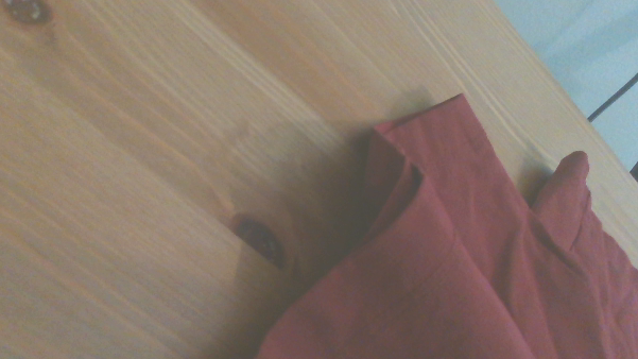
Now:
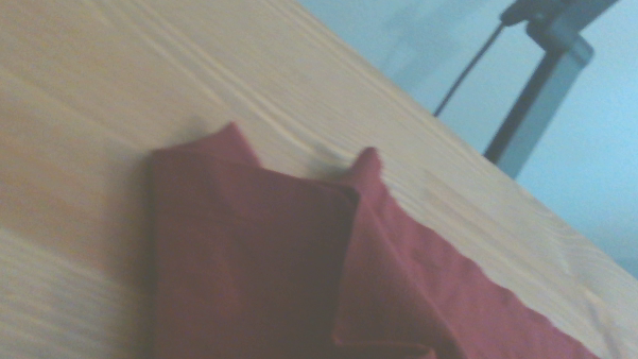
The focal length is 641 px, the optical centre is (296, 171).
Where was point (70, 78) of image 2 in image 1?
[376, 51]
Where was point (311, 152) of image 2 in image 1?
[525, 148]
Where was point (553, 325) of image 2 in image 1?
out of view
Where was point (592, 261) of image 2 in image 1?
out of view
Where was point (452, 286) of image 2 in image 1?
[628, 290]
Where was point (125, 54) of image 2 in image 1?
[406, 39]
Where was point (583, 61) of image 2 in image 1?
out of view
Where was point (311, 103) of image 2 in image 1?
[522, 106]
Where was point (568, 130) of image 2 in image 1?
out of view
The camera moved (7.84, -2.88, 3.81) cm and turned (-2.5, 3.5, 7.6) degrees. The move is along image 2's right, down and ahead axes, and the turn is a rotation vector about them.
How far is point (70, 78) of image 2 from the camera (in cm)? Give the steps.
Match in image 1: (376, 51)
Lens distortion: small
Corrected for the turn = (376, 51) rotated by (2.5, -3.5, -7.6) degrees = (319, 16)
Parallax in x = 319 - 70 = 249 px
Pixels from centre = 319 - 296 = 23 px
Depth = (focal length · move right - pixels from centre · move ahead) / parallax = (641 · 7.84 - 23 · 3.81) / 249 = (5025.44 - 87.63) / 249 = 4937.81 / 249 = 19.8 cm
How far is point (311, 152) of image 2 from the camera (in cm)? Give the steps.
Match in image 1: (525, 148)
Lens distortion: small
Corrected for the turn = (525, 148) rotated by (2.5, -3.5, -7.6) degrees = (476, 94)
Parallax in x = 476 - 311 = 165 px
Pixels from centre = 476 - 296 = 180 px
Depth = (focal length · move right - pixels from centre · move ahead) / parallax = (641 · 7.84 - 180 · 3.81) / 165 = (5025.44 - 685.8) / 165 = 4339.64 / 165 = 26.3 cm
